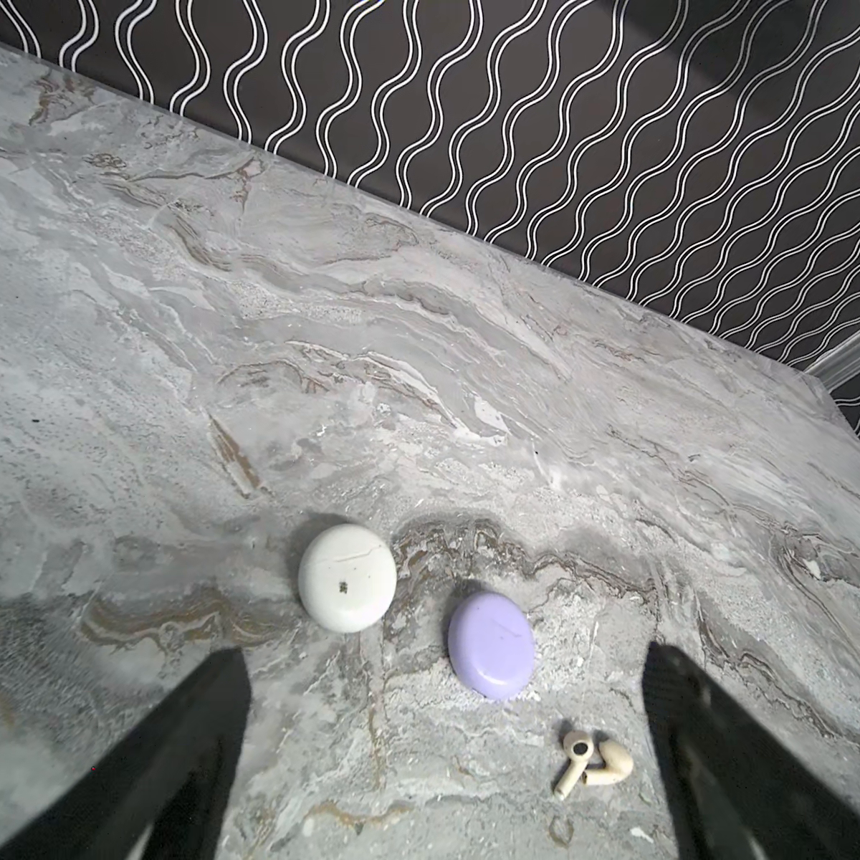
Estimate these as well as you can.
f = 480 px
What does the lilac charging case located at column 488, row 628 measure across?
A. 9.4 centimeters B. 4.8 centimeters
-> B
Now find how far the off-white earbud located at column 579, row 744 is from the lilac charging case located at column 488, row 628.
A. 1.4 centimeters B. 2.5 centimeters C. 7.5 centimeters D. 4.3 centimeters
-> C
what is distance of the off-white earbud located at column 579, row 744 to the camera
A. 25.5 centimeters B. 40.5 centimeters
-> A
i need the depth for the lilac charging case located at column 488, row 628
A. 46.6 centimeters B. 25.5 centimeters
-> B
